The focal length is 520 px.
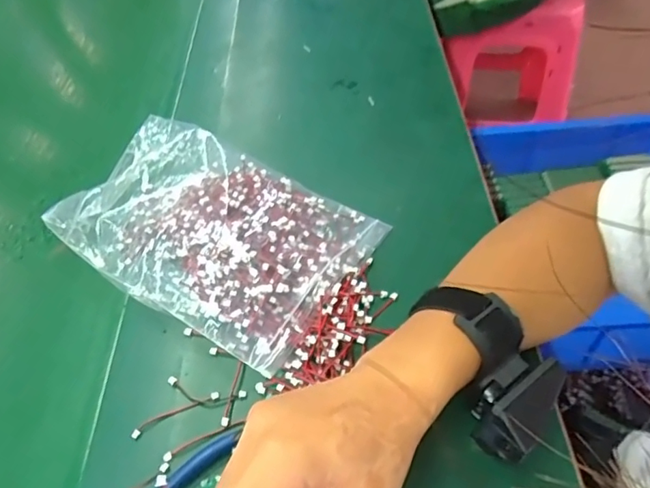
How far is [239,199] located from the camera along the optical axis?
421 mm

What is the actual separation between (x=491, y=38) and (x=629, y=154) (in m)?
0.49

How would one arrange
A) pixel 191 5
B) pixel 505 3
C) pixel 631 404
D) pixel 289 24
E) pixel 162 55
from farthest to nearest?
pixel 162 55 > pixel 191 5 > pixel 505 3 > pixel 631 404 > pixel 289 24

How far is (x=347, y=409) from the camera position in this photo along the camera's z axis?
0.25 metres

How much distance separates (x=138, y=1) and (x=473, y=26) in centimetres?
85.8

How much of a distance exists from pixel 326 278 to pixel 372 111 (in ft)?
0.76

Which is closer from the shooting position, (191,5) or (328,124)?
(328,124)

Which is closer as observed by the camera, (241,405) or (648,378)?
(241,405)

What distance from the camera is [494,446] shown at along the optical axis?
0.940 feet

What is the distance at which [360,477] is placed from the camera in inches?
9.25

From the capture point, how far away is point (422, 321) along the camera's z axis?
303mm

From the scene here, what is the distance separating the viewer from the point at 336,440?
0.774 ft

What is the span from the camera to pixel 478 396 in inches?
11.88

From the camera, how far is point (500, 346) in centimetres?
29.7

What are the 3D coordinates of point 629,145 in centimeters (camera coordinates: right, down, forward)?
(50.5, -16.4, 86.7)

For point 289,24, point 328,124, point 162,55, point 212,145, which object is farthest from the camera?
point 162,55

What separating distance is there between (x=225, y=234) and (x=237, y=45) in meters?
0.34

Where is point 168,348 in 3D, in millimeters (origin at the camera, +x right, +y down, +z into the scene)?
(-110, 74, 368)

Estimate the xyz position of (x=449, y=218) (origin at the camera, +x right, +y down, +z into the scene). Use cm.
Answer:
(11.0, -2.3, 46.3)

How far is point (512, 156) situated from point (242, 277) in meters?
0.67

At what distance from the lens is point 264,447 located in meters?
0.23

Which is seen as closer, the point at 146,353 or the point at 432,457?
the point at 432,457

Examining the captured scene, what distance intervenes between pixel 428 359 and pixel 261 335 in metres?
0.14
